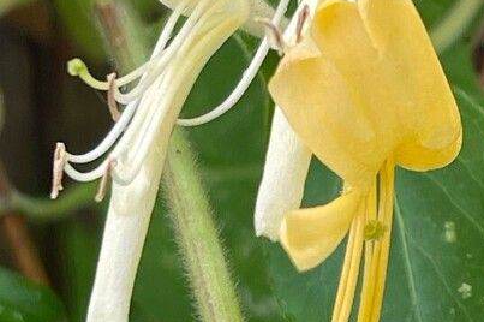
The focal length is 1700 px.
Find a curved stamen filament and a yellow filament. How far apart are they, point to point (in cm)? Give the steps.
Curved stamen filament: pixel (155, 87), depth ≈ 10.3 cm
Yellow filament: pixel (382, 261), depth ≈ 9.5 cm
Offset across the image ≈ 1.7 cm
Depth offset = 10.3 − 9.5 = 0.8 cm
Distance = √(offset across the image² + depth offset²) = √(1.7² + 0.8²) = 1.9 cm
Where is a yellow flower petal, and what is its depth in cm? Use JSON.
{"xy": [369, 87], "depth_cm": 8.9}
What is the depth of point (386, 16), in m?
0.088
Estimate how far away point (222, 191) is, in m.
0.148
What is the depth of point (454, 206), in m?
0.117
